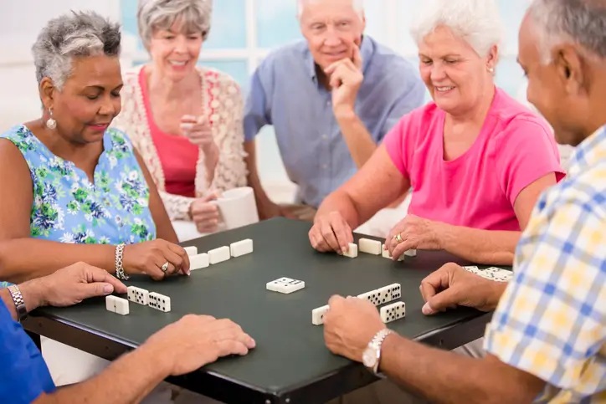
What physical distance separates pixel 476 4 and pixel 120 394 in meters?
1.59

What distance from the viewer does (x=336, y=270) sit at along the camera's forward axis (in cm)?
224

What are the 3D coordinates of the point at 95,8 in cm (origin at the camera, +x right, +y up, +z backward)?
(-117, 109, -494)

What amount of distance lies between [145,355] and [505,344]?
0.68m

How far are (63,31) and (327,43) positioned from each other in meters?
1.37

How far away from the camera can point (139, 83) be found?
362 cm

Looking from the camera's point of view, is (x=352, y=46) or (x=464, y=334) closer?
(x=464, y=334)

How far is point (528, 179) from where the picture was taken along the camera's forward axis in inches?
94.3

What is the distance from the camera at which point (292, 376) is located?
1554 millimetres

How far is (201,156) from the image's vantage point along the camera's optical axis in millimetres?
3596

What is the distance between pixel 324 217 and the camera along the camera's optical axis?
2.52 m

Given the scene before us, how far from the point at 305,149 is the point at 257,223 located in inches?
43.3

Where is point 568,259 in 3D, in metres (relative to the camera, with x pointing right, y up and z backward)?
(0.38, -0.08, -1.25)

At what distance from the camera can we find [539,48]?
1.40 m

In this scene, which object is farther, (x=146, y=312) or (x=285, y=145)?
(x=285, y=145)

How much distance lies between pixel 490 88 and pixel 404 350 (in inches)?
50.6

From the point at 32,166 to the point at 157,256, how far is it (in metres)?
0.46

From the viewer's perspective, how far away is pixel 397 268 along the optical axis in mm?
2250

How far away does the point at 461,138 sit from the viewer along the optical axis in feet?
8.59

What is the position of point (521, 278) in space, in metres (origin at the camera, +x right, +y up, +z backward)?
(0.32, -0.11, -1.30)

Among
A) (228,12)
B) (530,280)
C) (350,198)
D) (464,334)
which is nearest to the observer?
(530,280)

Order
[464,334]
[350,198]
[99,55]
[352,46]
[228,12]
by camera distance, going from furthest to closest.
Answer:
[228,12] > [352,46] > [350,198] > [99,55] > [464,334]

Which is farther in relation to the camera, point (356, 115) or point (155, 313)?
point (356, 115)
